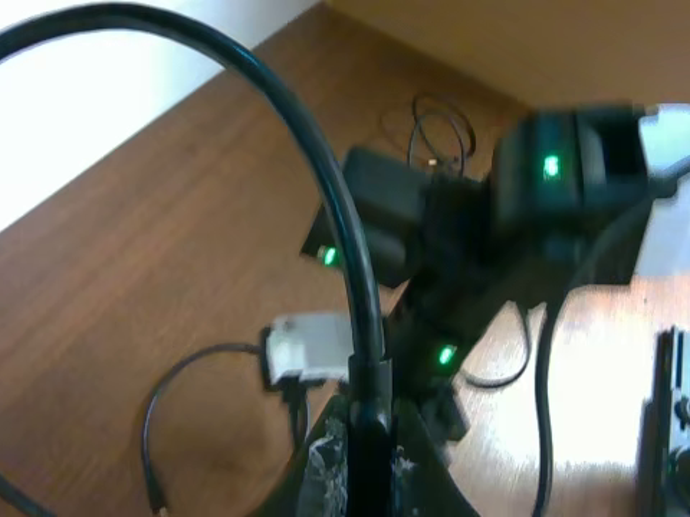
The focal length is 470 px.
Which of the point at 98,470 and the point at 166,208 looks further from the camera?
the point at 166,208

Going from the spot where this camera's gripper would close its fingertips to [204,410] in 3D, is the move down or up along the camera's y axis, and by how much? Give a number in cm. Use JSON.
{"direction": "down", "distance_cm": 11.0}

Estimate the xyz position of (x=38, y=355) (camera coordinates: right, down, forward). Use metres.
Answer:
(-0.288, 0.091, 0.458)

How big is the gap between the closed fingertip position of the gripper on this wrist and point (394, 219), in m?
0.145

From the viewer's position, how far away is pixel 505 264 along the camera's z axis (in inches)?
8.17

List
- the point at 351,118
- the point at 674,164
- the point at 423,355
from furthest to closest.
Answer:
the point at 351,118
the point at 423,355
the point at 674,164

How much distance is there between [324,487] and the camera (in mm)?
61

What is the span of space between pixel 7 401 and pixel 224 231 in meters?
0.263

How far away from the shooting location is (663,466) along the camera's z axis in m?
0.468

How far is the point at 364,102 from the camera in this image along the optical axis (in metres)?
0.767

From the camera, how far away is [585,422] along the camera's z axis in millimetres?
508

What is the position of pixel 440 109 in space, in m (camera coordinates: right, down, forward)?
(0.165, -0.256, 0.793)

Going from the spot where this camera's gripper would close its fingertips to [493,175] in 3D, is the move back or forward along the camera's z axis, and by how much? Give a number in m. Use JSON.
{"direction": "forward", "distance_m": 0.133}

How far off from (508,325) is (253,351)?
0.305 meters

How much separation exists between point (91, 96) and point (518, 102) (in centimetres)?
68.9

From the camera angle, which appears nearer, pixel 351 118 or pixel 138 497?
pixel 138 497

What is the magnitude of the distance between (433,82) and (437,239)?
2.277ft

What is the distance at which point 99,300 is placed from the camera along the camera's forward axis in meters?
0.499

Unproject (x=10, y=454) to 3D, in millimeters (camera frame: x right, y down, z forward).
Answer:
(-279, 165, 410)

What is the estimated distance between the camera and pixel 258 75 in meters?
0.088

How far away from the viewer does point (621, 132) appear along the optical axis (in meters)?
0.198

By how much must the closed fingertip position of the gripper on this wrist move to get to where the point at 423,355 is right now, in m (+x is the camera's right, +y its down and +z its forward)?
(0.041, 0.024, 0.183)

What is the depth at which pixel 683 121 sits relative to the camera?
7.53 inches

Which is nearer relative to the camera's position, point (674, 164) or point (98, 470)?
point (674, 164)

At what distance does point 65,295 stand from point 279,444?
0.268 metres

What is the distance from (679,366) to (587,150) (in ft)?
1.673

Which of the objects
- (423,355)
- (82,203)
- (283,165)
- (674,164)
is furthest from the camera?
(283,165)
